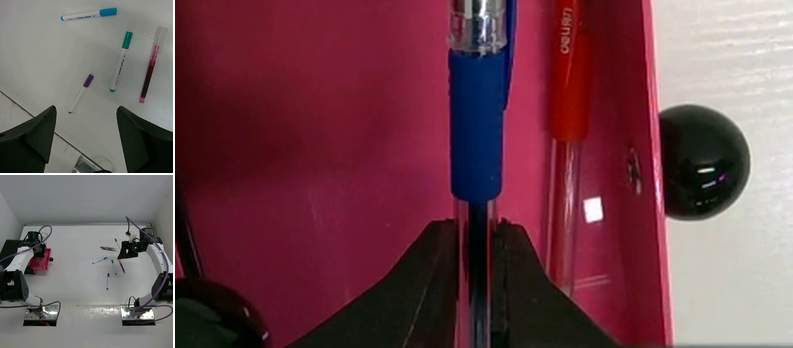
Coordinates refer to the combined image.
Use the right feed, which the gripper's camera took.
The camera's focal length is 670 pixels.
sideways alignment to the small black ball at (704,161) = right 6 centimeters
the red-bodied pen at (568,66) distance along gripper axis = 5 centimeters
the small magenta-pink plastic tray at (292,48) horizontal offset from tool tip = left 5 centimeters
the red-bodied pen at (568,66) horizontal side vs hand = right
